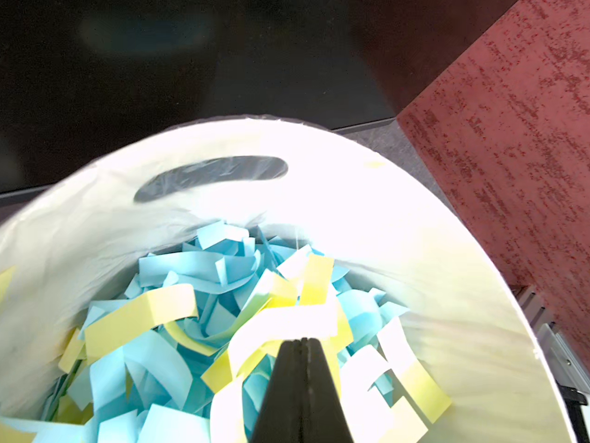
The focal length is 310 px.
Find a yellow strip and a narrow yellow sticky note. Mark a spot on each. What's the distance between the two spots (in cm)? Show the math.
Yellow strip: pixel (74, 350), depth ≈ 18.2 cm
Narrow yellow sticky note: pixel (161, 305), depth ≈ 18.7 cm
Difference across the image ≈ 5.3 cm
Depth difference = 18.7 − 18.2 = 0.5 cm
Distance = √(difference across the image² + depth difference²) = √(5.3² + 0.5²) = 5.3 cm
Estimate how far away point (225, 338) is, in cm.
18.0
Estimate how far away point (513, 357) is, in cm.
17.8
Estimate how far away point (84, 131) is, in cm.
17.5
